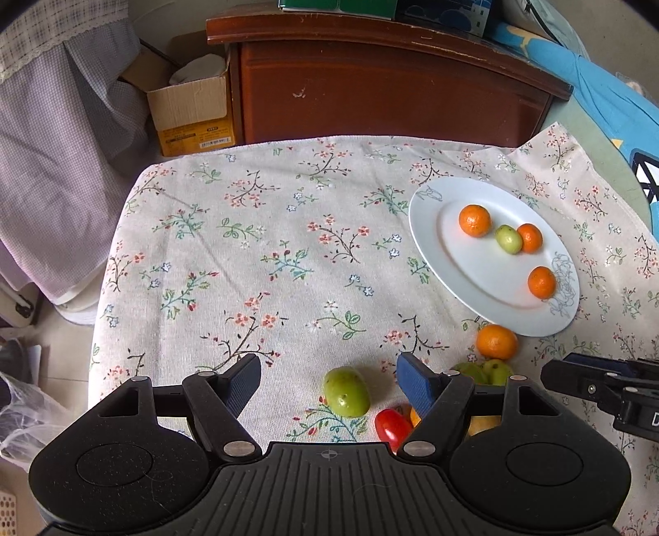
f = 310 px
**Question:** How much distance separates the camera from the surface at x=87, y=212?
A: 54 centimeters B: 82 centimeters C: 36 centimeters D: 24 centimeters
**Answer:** C

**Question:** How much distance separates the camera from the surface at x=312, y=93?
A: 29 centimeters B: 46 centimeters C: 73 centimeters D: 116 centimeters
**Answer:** A

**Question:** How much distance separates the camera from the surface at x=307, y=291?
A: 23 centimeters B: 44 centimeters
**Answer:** A

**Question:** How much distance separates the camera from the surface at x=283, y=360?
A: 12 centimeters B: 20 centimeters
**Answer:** B

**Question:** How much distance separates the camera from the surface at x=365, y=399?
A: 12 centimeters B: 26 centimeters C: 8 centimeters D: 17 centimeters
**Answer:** D

